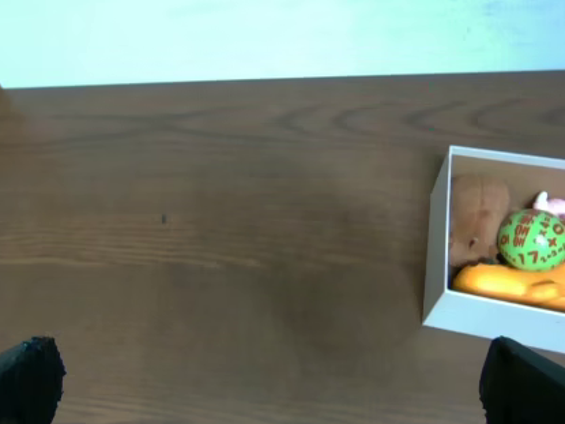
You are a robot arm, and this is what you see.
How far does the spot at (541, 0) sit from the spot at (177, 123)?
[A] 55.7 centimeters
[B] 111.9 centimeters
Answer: A
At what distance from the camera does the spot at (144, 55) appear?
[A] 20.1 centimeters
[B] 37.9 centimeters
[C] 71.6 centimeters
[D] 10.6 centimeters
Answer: C
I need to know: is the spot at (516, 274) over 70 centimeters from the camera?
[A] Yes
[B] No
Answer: B
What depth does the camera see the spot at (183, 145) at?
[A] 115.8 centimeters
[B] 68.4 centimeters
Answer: B
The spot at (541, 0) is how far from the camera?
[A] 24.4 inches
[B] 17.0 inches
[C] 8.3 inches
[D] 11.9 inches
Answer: A
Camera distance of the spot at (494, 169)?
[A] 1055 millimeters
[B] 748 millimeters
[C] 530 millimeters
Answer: C
